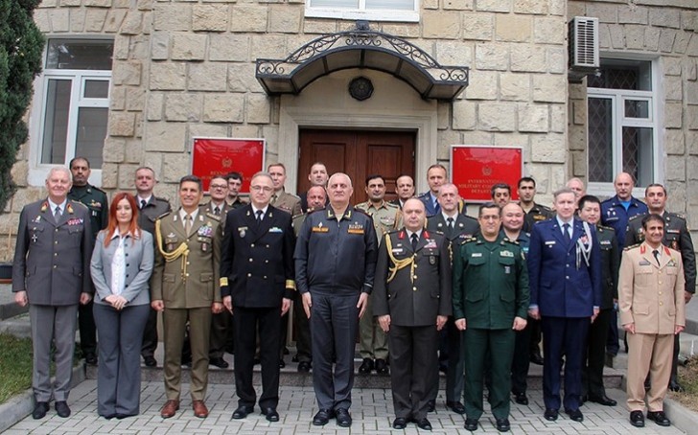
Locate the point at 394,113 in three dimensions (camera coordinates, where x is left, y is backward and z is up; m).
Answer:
(-0.59, -7.66, 1.34)

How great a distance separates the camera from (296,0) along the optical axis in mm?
7684

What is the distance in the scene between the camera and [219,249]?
523cm

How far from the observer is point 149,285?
5168mm

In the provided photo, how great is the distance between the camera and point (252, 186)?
16.7 feet

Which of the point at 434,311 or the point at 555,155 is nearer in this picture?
the point at 434,311

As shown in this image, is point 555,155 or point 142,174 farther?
point 555,155

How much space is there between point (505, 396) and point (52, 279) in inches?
154

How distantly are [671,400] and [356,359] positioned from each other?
299 cm

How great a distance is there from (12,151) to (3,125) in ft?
0.91

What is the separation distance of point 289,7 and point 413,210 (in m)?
4.04

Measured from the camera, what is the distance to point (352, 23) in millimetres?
7680

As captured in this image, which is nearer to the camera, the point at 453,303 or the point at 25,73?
the point at 453,303

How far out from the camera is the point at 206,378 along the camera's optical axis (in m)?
5.19

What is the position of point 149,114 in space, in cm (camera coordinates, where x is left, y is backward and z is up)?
(253, -752, 130)

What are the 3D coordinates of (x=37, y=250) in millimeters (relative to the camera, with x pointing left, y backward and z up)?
(2671, -5102, -284)

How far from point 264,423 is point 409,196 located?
2746mm

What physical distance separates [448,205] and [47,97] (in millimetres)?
7022

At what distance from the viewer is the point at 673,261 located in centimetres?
514

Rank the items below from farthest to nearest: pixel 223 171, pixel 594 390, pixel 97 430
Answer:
pixel 223 171 > pixel 594 390 > pixel 97 430

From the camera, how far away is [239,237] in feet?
16.5

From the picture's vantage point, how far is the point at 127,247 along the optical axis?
16.6 ft

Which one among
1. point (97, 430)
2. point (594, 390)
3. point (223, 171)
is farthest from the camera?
point (223, 171)
